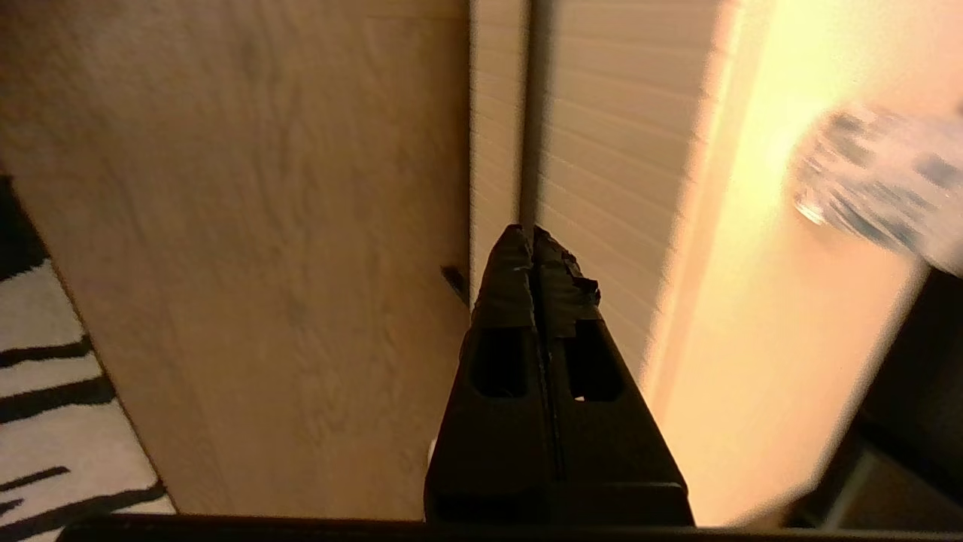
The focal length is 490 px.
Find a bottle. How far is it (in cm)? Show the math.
Pixel: (881, 189)
Opposite edges: (876, 243), (890, 111)
Span in pixels = sqrt((890 - 876)**2 + (243 - 111)**2) = 133 px
True span ~ 7.1 cm
Distance = focal length * true span / span in pixels = 490 * 7.1 / 133 = 26.2 cm
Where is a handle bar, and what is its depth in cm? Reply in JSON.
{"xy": [531, 113], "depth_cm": 38.7}
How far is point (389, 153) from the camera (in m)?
0.62
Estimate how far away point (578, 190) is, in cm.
35.6
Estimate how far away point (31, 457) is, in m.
0.58
